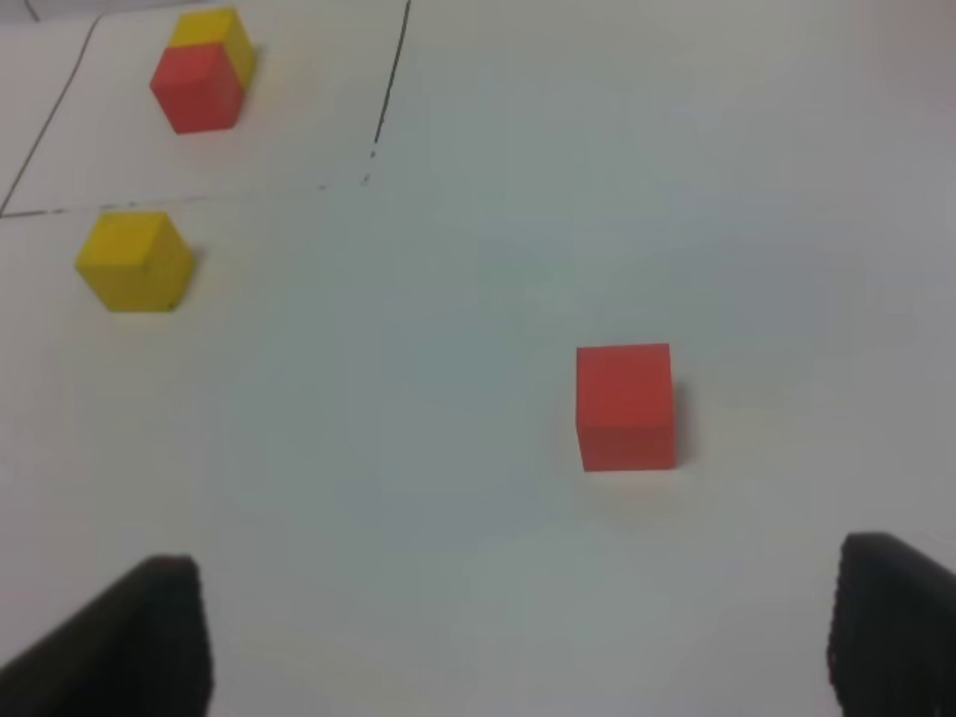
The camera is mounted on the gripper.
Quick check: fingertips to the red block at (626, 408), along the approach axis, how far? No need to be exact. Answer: 23 cm
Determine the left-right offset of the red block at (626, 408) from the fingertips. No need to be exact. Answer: right 6 cm
